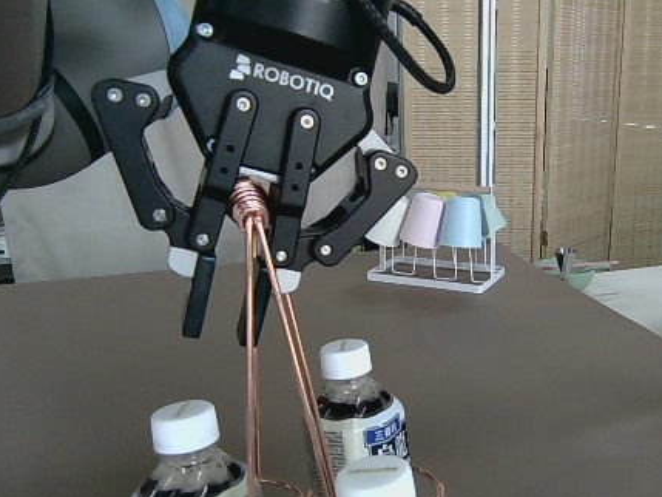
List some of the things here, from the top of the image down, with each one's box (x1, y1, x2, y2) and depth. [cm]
1. white cup rack: [367, 188, 505, 293], 134.6 cm
2. pastel cup: [400, 191, 444, 250], 123.0 cm
3. pastel cup: [477, 193, 506, 238], 128.9 cm
4. pastel cup: [438, 196, 483, 248], 120.6 cm

